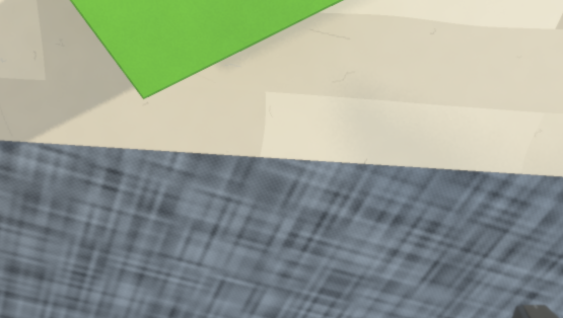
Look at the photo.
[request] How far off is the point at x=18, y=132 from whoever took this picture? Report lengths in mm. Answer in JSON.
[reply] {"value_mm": 292}
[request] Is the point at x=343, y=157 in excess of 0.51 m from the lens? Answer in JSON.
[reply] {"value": false}
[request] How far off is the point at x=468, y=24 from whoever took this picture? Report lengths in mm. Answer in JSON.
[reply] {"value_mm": 270}
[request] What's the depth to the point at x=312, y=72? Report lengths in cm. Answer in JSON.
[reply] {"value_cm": 28.0}
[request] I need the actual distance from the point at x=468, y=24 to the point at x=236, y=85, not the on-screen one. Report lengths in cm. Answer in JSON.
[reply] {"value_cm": 10.5}
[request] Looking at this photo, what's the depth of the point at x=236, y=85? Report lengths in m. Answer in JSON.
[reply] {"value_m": 0.282}
